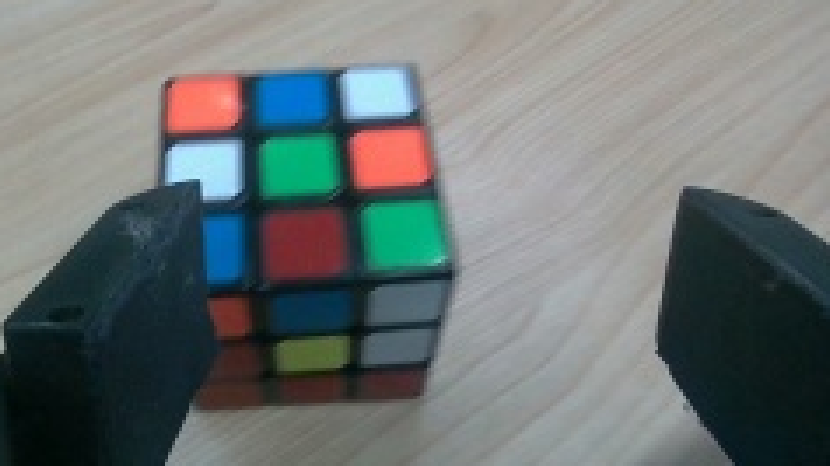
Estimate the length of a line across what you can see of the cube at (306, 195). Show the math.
Real span ≈ 7.5 cm
Opposite edges: (299, 72), (319, 401)
Span in the image = √((319 − 299)² + (401 − 72)²) = 330 px
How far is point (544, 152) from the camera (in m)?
0.232
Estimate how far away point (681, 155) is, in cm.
23.3
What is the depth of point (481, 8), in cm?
26.9
